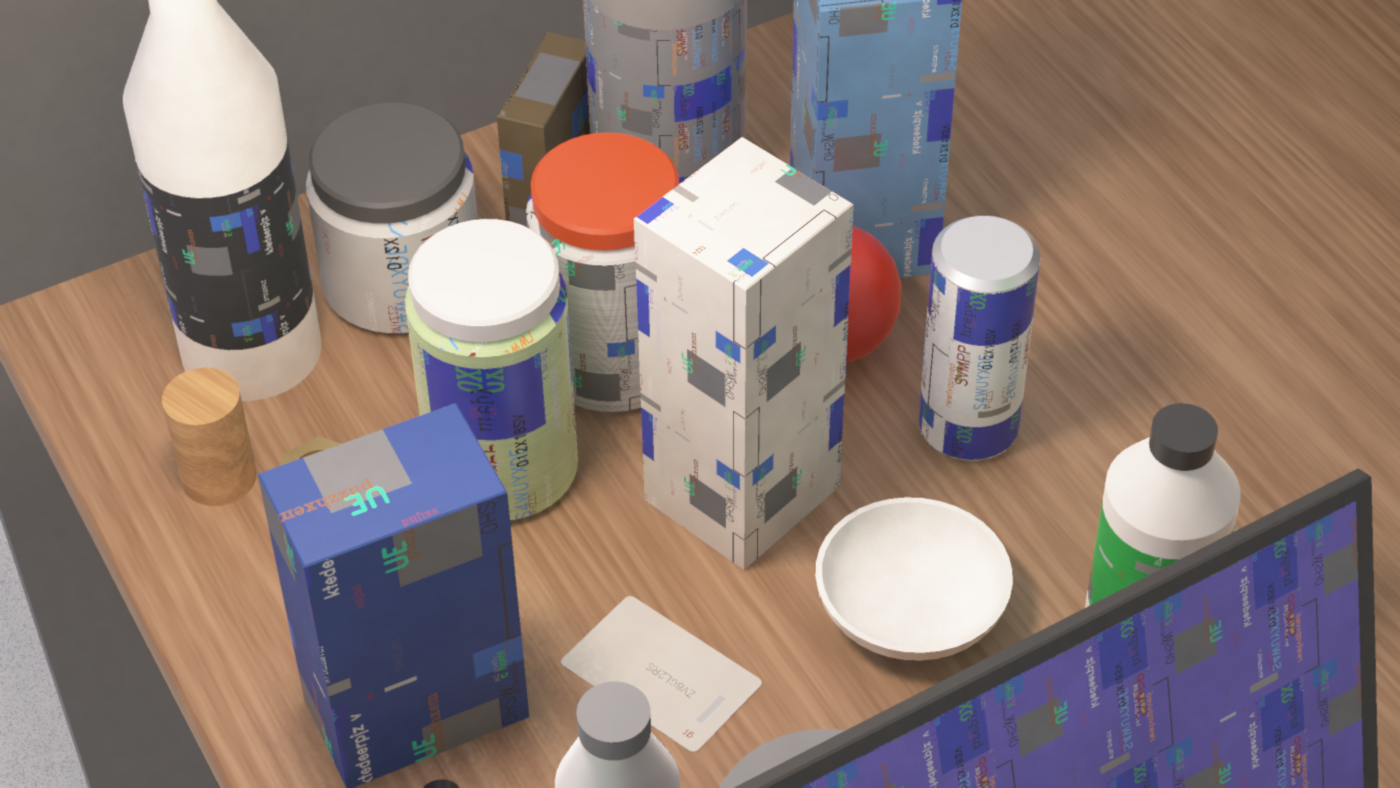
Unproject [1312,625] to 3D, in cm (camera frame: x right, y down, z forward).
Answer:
(25.6, 9.7, 109.2)

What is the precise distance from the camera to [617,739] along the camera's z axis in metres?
1.049

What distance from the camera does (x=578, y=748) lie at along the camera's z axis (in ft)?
3.524

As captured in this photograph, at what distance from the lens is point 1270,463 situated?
1.363 m

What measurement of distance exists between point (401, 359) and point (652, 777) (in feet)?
1.352

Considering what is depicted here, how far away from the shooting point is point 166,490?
1357mm

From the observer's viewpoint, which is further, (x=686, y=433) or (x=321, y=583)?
(x=686, y=433)

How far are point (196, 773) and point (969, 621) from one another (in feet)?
3.113

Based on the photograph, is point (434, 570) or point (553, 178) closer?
point (434, 570)

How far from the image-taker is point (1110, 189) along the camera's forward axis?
59.19 inches

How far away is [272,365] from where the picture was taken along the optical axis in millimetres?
1385

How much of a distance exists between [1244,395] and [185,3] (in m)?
0.589

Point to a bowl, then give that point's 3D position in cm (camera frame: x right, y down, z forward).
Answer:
(913, 578), at (10.7, 9.3, 130.9)

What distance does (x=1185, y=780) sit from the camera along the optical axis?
109.3 cm

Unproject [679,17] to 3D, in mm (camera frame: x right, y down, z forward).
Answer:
(-11, -196, 1357)

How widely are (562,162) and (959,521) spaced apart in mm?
270

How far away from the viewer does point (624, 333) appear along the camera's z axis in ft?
4.396

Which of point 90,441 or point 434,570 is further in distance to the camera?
point 90,441
